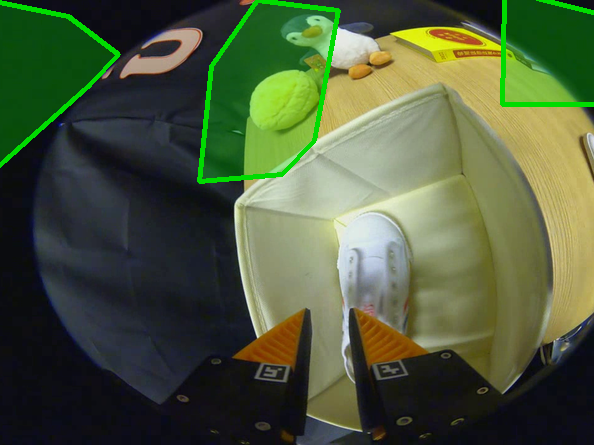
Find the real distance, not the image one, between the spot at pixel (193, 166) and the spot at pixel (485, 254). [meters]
0.923
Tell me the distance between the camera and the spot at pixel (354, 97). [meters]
0.303
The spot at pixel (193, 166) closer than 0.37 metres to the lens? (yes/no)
no
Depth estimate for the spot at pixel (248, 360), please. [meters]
0.073
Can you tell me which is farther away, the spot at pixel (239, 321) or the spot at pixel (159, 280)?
spot at pixel (239, 321)
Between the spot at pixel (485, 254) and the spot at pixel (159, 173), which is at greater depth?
spot at pixel (159, 173)
